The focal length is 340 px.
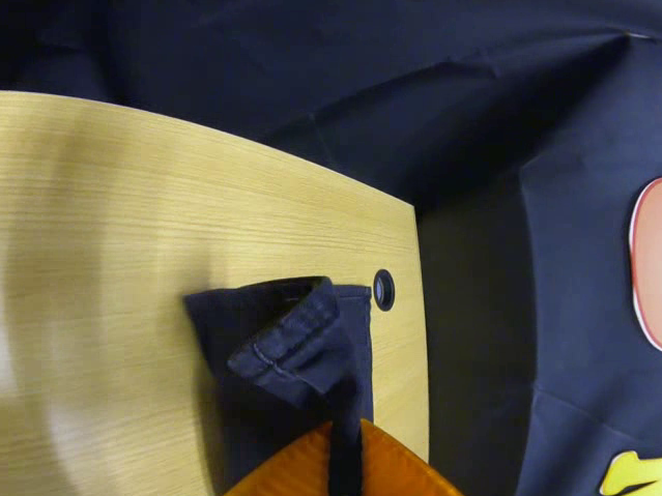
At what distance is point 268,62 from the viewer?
51.1 cm

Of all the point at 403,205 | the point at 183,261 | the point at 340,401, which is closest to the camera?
the point at 340,401

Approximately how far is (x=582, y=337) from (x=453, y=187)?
0.32 m

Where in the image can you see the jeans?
(279, 348)

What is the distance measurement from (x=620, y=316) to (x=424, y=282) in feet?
1.04

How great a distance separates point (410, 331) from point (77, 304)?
0.44 metres

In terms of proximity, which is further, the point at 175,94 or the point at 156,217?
the point at 175,94

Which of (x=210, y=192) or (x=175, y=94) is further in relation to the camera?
(x=175, y=94)

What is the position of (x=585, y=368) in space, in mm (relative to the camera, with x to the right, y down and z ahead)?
(351, 174, 328)

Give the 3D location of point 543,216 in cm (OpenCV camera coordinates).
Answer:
(28.8, -5.9, 38.9)

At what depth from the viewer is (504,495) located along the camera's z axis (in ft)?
1.15

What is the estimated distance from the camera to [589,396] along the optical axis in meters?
0.31

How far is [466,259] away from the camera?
1.543 feet

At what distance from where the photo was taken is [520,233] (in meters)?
0.41

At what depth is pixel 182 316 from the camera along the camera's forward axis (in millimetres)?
197

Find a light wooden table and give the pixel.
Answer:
[35, 275]

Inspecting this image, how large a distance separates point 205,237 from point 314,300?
12.2 cm

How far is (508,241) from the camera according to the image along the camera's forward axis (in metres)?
0.42

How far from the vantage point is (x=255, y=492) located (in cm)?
7.2
